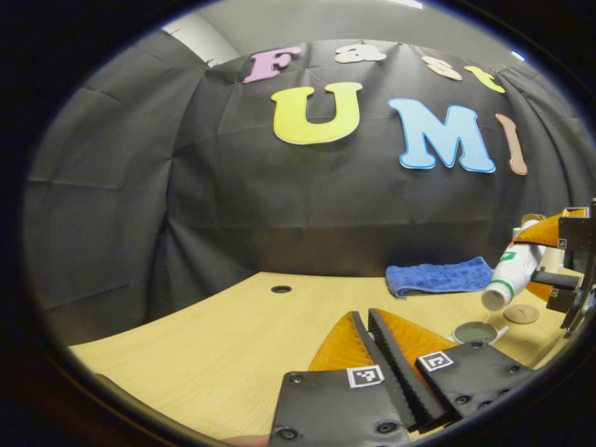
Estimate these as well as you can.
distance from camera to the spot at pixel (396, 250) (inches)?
22.9 in
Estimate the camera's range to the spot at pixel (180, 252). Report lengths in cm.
72.9 cm
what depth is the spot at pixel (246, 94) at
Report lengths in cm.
71.1 cm
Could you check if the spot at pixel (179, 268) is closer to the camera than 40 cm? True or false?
False
